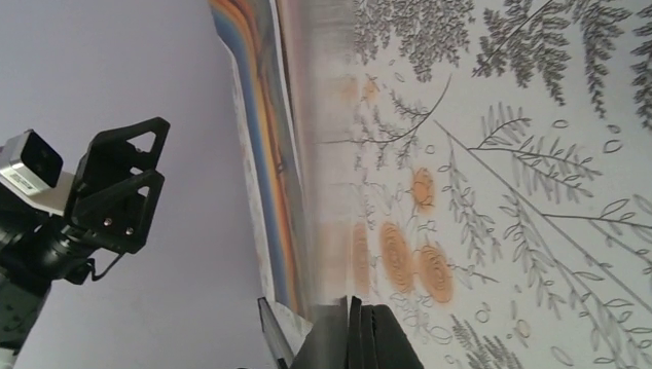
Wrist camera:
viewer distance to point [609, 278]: 4.5 in
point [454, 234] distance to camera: 7.1 in
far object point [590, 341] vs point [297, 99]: Point [297, 99]
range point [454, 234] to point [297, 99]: 8.4 in
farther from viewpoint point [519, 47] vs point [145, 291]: Point [145, 291]
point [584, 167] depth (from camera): 4.5 in
